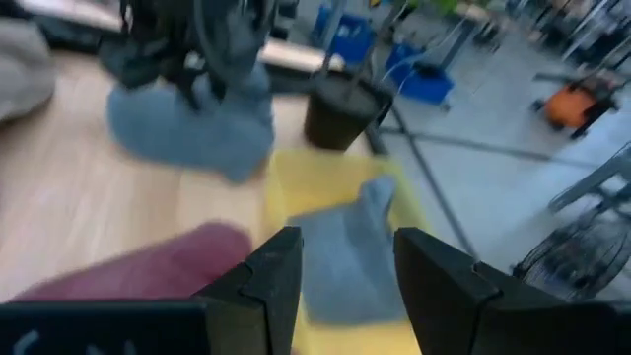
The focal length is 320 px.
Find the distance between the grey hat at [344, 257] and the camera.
About 338mm.
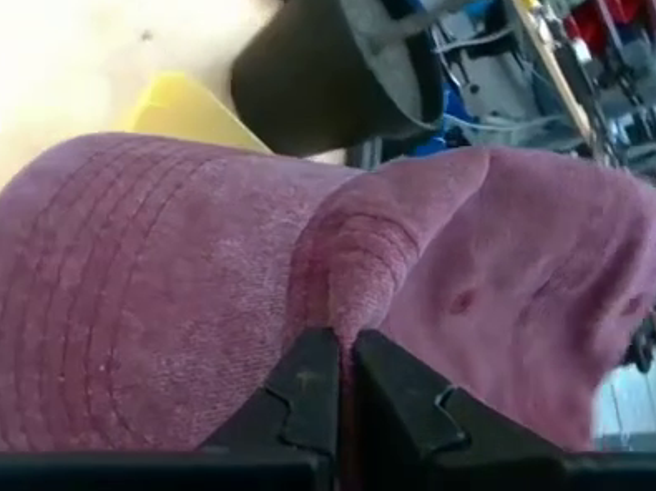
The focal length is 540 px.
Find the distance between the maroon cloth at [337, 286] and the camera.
About 109mm.
